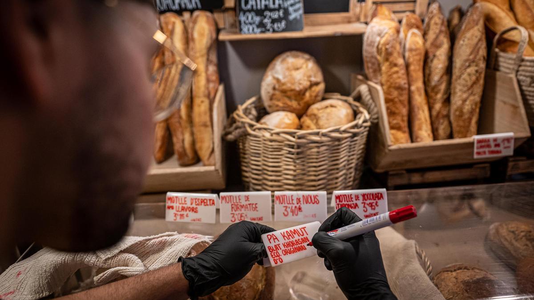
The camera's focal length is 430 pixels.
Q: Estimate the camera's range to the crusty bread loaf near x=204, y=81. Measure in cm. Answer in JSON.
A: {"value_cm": 156.5}
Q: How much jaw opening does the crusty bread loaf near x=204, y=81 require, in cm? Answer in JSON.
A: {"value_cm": 8.9}
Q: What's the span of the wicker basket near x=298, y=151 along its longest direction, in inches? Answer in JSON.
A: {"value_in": 18.0}
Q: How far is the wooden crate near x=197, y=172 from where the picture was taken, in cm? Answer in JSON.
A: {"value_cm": 145.3}
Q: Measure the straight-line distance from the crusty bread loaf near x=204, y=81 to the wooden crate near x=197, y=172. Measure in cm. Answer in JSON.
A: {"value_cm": 34.2}
